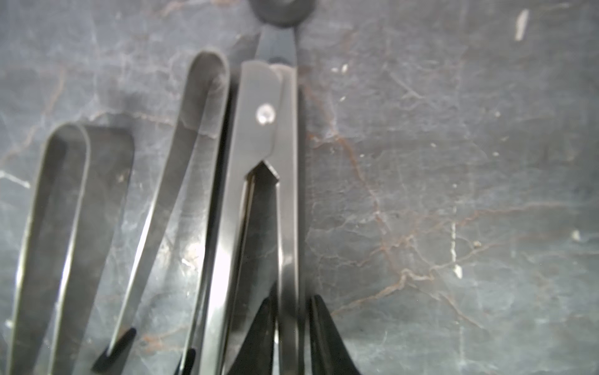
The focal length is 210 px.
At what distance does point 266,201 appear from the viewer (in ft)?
0.288

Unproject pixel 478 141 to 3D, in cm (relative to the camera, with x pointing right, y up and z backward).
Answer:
(7.2, 1.6, -8.1)

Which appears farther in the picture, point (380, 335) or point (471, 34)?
point (380, 335)

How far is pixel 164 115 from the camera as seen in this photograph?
8.2 centimetres

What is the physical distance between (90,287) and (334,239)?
10.9 centimetres

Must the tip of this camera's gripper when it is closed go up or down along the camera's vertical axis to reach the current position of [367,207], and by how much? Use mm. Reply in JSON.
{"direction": "up", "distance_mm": 42}

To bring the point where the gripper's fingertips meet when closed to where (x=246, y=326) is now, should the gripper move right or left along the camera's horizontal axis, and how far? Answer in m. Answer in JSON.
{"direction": "left", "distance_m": 0.023}

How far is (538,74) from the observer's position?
0.076 m

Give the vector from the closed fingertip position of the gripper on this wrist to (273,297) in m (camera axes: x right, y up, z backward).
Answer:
(-0.010, 0.004, 0.000)

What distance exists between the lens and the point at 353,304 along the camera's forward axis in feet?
0.315

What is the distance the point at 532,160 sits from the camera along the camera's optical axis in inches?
3.23

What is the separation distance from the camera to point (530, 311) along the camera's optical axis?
3.71 inches

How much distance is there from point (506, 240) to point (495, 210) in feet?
0.046

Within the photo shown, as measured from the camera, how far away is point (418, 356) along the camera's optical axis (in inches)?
3.95

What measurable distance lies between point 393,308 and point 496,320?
48mm

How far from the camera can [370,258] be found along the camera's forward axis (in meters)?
0.091

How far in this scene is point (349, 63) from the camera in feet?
0.253

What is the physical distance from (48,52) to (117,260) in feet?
0.264

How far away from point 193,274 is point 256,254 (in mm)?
30

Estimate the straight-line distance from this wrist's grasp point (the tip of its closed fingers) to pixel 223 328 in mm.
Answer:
34

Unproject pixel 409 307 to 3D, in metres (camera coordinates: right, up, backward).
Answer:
(0.053, -0.052, -0.095)

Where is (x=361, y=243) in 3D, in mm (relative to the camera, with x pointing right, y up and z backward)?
(29, -23, -90)

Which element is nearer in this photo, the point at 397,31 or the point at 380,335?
the point at 397,31
